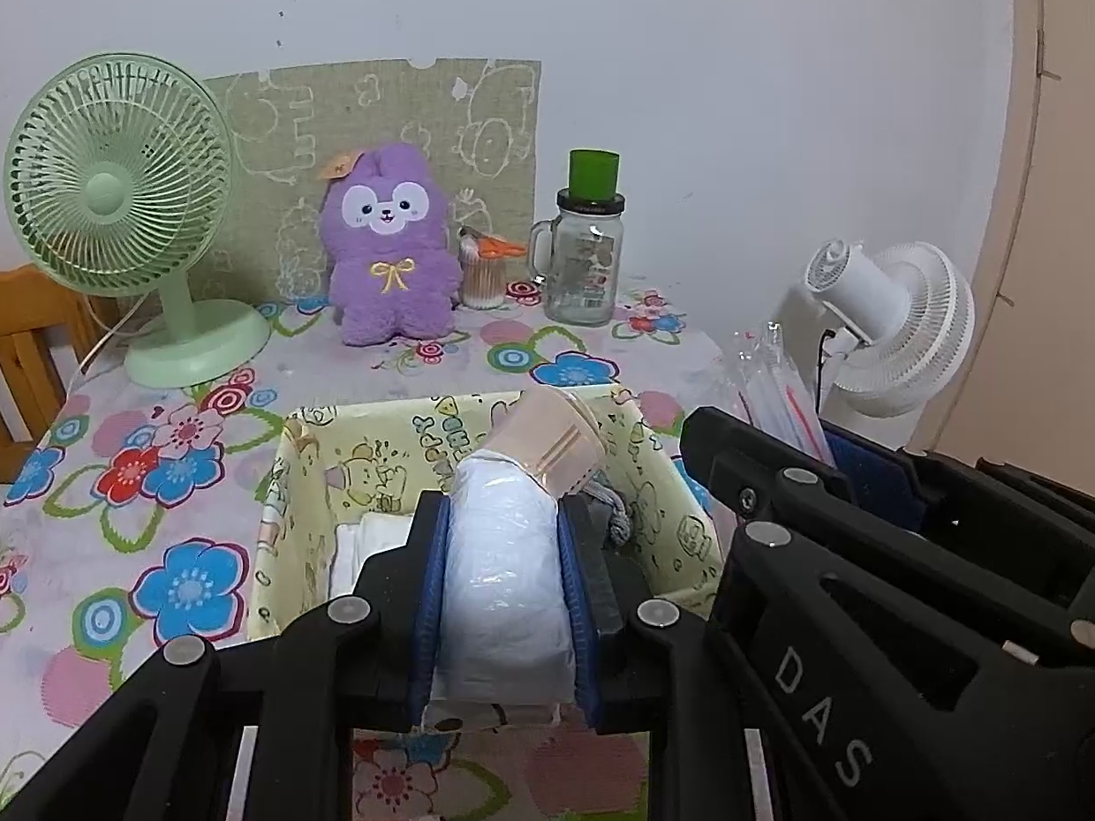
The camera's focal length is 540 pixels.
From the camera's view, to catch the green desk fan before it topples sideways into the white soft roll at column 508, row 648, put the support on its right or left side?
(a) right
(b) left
(a) right
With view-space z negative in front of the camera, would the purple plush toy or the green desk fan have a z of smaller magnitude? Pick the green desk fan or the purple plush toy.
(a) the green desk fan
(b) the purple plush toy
(a) the green desk fan
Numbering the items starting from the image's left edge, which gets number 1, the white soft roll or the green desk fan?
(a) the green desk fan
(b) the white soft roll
(a) the green desk fan
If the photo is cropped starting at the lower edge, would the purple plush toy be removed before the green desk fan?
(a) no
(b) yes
(b) yes
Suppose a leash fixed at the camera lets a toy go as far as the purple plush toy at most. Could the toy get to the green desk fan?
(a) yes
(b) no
(a) yes
